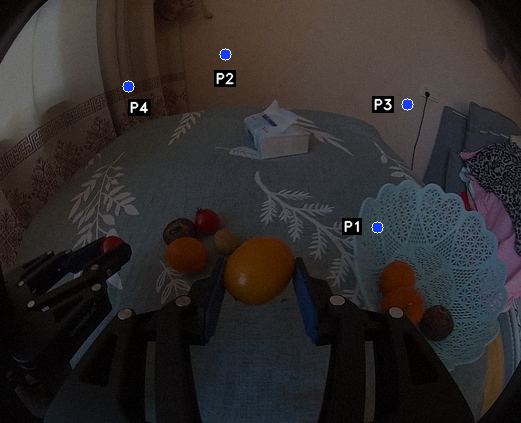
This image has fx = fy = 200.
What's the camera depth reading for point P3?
That's 86.0 cm.
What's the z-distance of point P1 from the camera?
19.4 cm.
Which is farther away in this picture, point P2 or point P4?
Point P2 is more distant.
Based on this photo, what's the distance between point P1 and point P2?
I get 112.4 cm.
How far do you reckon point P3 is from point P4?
Around 147.7 cm, point to point.
